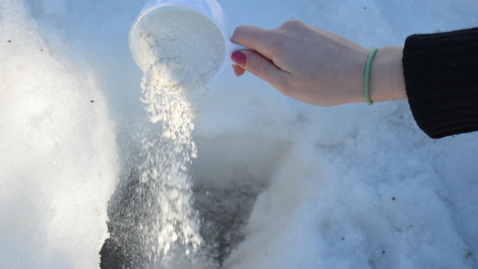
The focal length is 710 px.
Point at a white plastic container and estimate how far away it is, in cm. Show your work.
Pixel: (190, 3)
Opposite edges: (141, 10), (245, 47)
Apparent size = √((245 − 141)² + (47 − 10)²) = 110 px
Real size ≈ 11.5 cm
Depth = focal length × real size ÷ apparent size = 710 × 11.5 ÷ 110 = 74.2 cm
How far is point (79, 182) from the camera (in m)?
0.848
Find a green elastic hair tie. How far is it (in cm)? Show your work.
Pixel: (368, 74)
Opposite edges: (366, 104), (372, 48)
Apparent size = √((372 − 366)² + (104 − 48)²) = 56 px
Real size ≈ 5.6 cm
Depth = focal length × real size ÷ apparent size = 710 × 5.6 ÷ 56 = 71.0 cm
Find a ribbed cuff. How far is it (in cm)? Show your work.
Pixel: (449, 82)
Opposite edges: (437, 33), (461, 132)
Apparent size = √((461 − 437)² + (132 − 33)²) = 102 px
Real size ≈ 9.8 cm
Depth = focal length × real size ÷ apparent size = 710 × 9.8 ÷ 102 = 68.2 cm
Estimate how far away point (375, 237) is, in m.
0.823
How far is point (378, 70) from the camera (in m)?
0.705
